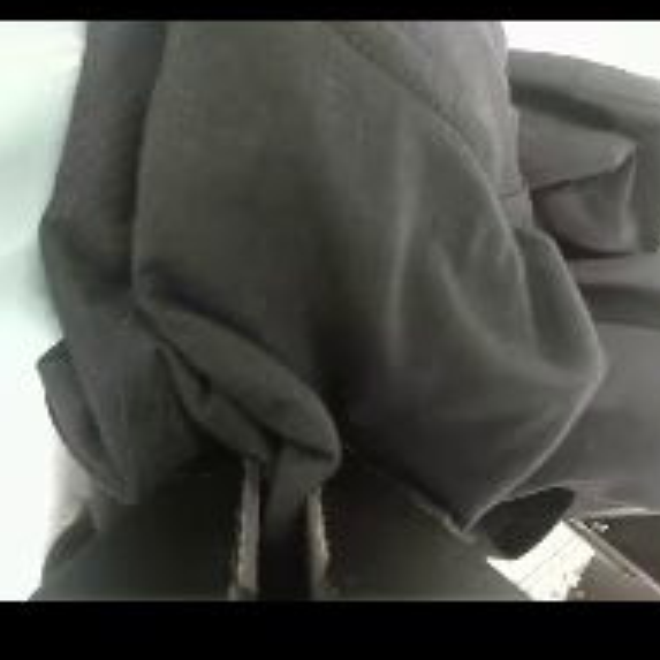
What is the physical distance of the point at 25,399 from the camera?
17.8 centimetres

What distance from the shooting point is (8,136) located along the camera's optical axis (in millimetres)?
152

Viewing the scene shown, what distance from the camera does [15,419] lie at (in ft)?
0.586

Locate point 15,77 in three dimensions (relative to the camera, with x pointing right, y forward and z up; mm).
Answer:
(-57, 149, 46)

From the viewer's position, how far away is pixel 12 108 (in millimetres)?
150

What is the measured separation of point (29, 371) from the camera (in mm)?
176

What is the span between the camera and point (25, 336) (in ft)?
0.565

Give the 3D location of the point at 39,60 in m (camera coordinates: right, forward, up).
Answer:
(-0.054, 0.151, 0.050)

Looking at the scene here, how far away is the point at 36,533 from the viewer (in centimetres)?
19.6

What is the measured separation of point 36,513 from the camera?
19.4 cm

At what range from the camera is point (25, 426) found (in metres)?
0.181
